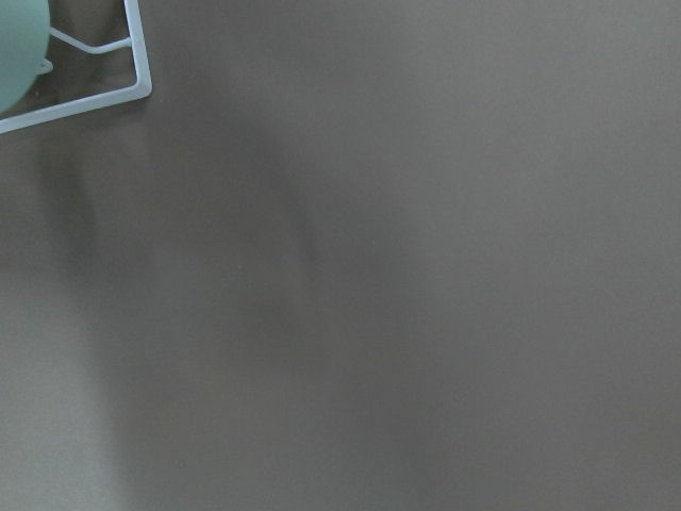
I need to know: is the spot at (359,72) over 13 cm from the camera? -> Yes
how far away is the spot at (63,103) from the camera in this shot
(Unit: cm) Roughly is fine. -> 29 cm
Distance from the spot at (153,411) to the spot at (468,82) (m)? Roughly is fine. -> 0.26 m
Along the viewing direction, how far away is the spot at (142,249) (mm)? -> 292 mm
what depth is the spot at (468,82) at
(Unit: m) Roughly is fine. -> 0.27 m
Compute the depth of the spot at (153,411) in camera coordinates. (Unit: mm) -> 297 mm
